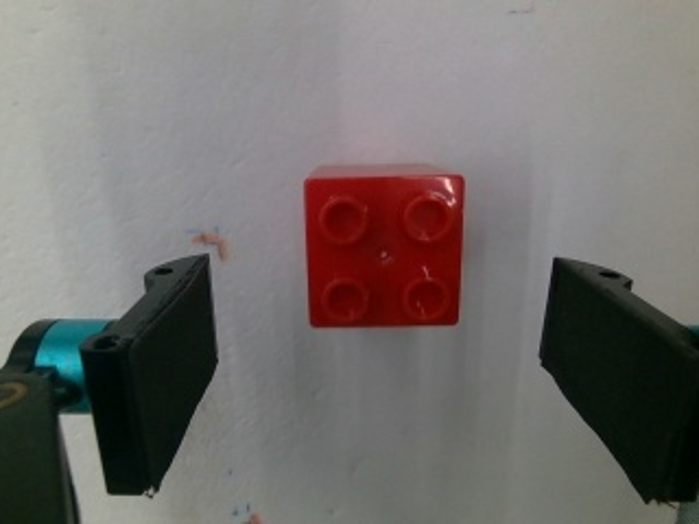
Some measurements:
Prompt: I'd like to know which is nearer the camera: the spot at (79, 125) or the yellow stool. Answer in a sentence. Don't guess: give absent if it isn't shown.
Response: absent

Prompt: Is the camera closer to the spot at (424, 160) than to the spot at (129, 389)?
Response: No

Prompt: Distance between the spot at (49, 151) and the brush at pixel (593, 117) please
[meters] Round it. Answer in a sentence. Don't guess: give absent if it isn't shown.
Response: absent

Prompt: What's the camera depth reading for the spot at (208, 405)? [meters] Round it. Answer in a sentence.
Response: It's roughly 0.15 m from the lens.

